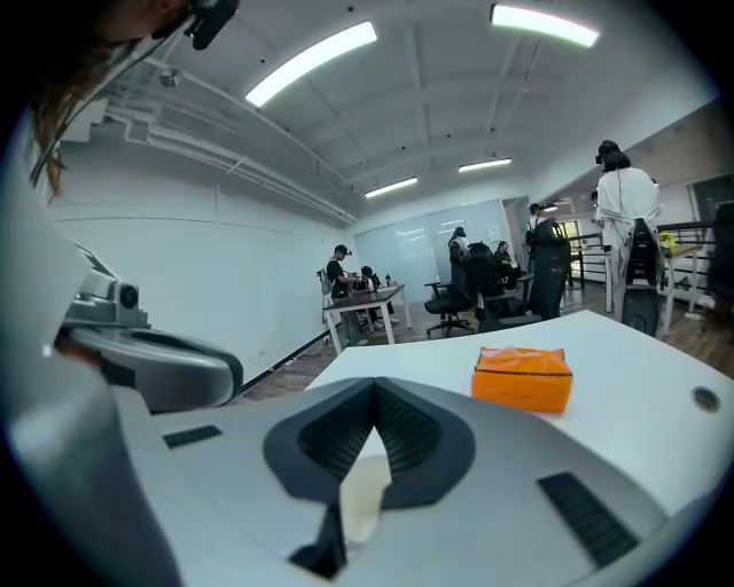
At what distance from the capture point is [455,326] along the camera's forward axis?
219.3 centimetres

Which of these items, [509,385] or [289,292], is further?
[289,292]

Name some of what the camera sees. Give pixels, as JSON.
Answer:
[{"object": "cream toothbrush handle", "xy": [364, 494]}]

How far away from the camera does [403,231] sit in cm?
460.5

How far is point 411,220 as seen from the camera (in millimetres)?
4504

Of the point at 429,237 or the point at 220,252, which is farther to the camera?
the point at 429,237

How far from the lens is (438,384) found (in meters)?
0.346

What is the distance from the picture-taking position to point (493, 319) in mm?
1302

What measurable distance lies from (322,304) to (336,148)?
10.651ft

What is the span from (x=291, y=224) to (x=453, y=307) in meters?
3.123

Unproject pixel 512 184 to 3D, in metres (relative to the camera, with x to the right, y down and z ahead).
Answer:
(3.859, -2.960, 3.510)

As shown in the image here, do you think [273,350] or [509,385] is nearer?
[509,385]

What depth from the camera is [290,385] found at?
178.7 centimetres

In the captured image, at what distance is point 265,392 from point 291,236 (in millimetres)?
2600

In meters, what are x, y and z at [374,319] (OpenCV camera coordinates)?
(0.061, 0.516, 3.214)

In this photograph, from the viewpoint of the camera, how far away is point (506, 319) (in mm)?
811

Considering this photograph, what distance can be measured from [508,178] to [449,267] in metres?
3.136

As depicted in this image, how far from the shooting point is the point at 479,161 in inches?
140.18
